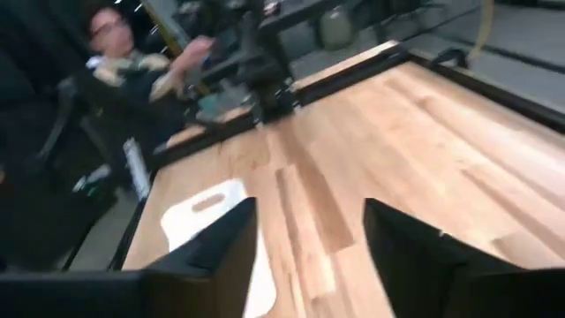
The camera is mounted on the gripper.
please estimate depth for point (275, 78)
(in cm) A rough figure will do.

72 cm.

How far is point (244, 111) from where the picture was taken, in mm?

864 mm.

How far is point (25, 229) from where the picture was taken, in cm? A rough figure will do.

217 cm.

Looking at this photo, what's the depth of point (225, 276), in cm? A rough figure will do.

7 cm.

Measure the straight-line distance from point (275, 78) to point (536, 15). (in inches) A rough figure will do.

120 in.

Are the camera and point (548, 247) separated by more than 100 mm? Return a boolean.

True

